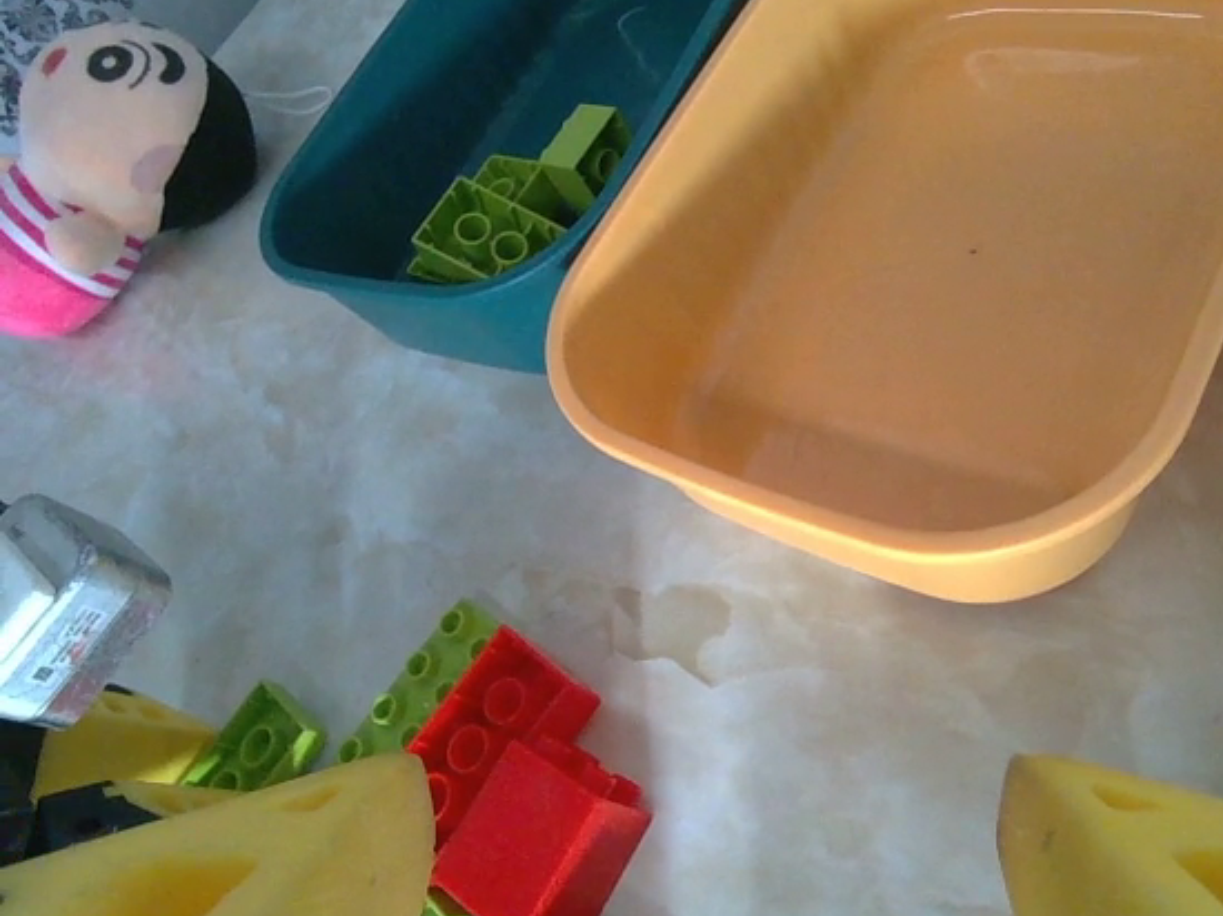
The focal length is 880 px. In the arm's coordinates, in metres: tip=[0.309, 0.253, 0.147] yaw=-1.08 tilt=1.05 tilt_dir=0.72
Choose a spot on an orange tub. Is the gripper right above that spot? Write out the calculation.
Orange tub: pixel (957, 261)
Going straight down, the gripper lands at: (933, 911)
Offset right in the picture ≈ 0.034 m
Offset up in the picture ≈ 0.185 m
Picture right, in the arm's axes = (cos(yaw), sin(yaw)) = (cos(-1.08), sin(-1.08)) = (0.471, -0.882)
Picture up, in the arm's axes = (-sin(yaw), cos(yaw)) = (0.882, 0.471)
Move = offset right * picture right + offset up * picture up = 0.034 * (0.471, -0.882) + 0.185 * (0.882, 0.471) = (0.179, 0.057) m
New position = tip + move = (0.309, 0.253) + (0.179, 0.057) = (0.488, 0.310) m
Distance to move = sqrt(0.179^2 + 0.057^2) = 0.188 m
Lined up (within 0.02 m)? 0.188 >= 0.02, so no
